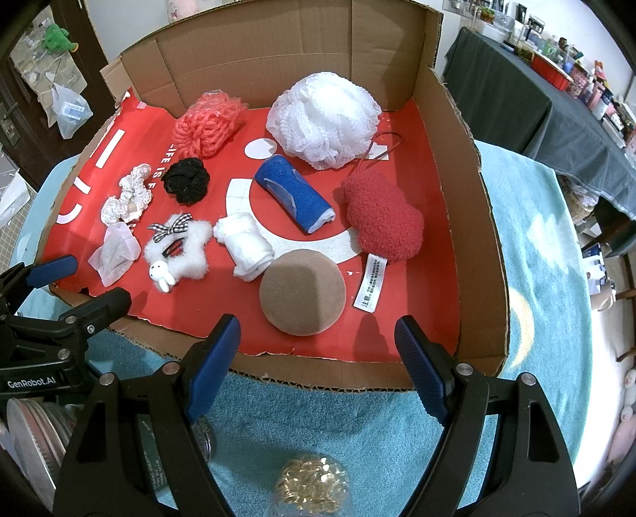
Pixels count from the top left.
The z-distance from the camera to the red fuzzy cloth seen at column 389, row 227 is 0.14 m.
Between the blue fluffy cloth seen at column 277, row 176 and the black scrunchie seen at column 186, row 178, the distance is 0.08 m.
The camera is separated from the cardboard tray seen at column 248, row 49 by 0.18 m.
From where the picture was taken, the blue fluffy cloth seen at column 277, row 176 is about 0.18 m away.
